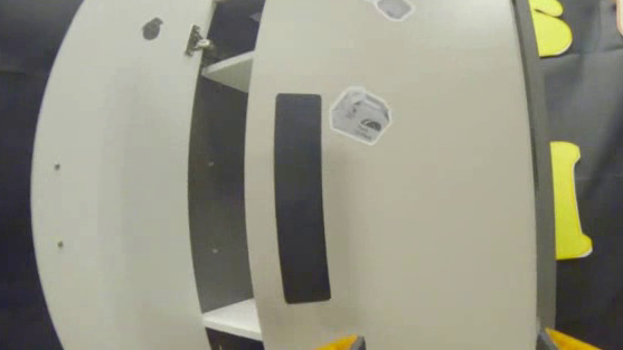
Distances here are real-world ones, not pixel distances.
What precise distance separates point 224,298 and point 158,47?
461 millimetres

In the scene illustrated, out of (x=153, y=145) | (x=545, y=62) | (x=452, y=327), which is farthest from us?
(x=545, y=62)

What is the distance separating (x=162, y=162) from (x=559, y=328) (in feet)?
2.921

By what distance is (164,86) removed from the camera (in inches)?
19.48

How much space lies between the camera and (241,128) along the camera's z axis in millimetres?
653

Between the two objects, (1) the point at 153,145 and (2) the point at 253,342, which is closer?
(1) the point at 153,145

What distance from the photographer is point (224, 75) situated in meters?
0.573

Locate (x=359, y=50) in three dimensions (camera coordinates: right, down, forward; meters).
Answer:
(0.035, -0.121, 0.291)

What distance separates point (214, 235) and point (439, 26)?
483 millimetres

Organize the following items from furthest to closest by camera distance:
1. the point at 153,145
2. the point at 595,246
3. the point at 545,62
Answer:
the point at 545,62 > the point at 595,246 > the point at 153,145

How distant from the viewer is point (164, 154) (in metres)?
0.503

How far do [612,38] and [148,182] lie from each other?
1060 millimetres

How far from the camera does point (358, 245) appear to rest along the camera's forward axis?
279mm

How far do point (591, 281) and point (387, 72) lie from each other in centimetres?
72.1

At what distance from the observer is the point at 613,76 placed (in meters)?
0.594

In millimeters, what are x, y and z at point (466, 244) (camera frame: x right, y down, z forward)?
(129, 67, 275)

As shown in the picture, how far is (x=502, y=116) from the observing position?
0.283 m

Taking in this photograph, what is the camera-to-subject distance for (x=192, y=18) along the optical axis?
20.58 inches

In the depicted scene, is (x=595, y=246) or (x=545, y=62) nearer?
(x=595, y=246)

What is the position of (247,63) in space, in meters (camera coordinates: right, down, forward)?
(-0.111, -0.194, 0.535)

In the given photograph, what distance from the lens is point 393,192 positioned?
282 mm

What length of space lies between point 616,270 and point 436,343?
0.629m

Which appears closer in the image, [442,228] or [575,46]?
[442,228]
